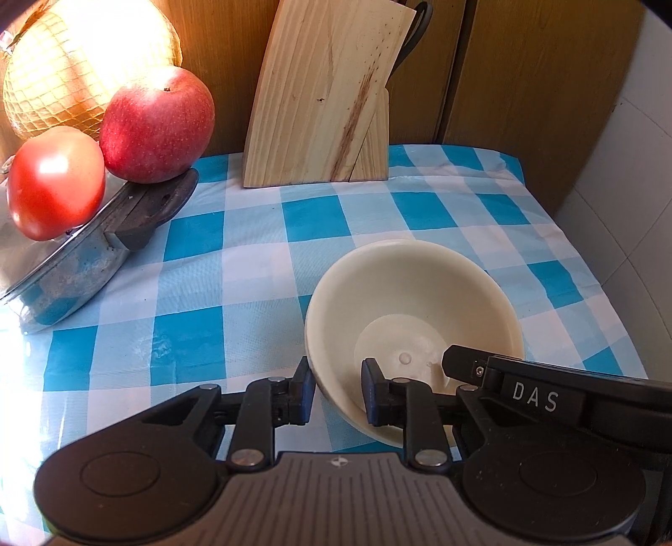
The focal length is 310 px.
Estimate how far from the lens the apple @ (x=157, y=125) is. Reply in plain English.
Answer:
The camera sees the apple @ (x=157, y=125) at a depth of 14.5 cm.
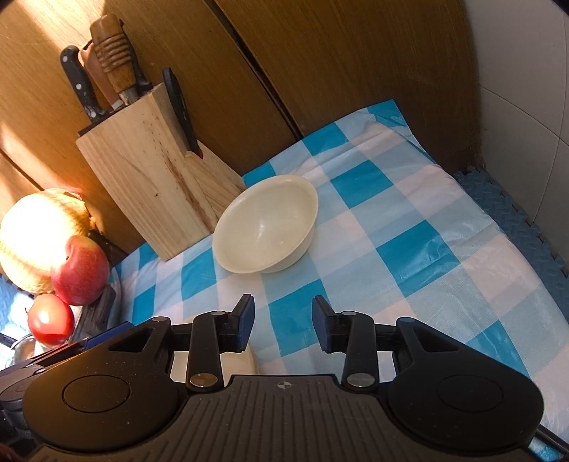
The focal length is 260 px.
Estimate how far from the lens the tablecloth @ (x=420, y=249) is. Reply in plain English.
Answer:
The camera sees the tablecloth @ (x=420, y=249) at a depth of 20.5 cm.
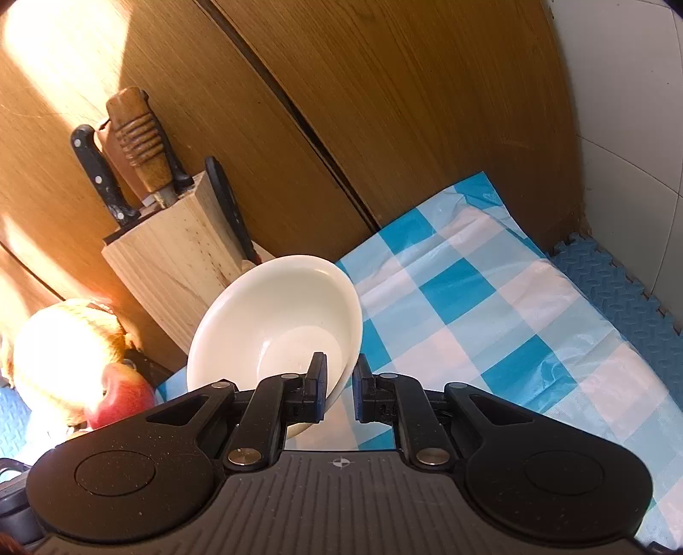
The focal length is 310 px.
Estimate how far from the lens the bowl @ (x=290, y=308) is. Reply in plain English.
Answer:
The camera sees the bowl @ (x=290, y=308) at a depth of 18.7 cm.
